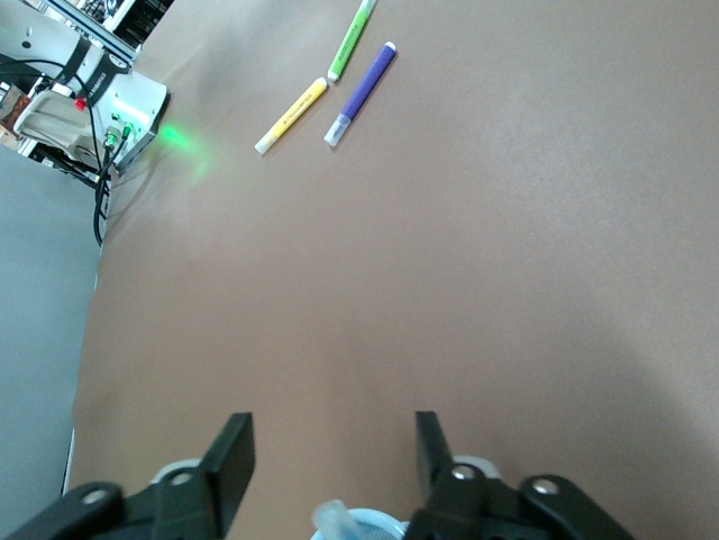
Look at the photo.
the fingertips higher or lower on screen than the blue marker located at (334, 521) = Higher.
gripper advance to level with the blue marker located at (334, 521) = 1.0 centimeters.
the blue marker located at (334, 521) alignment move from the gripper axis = Left 0.1 centimeters, down 4.5 centimeters.
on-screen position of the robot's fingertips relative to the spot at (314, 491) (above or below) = Above.
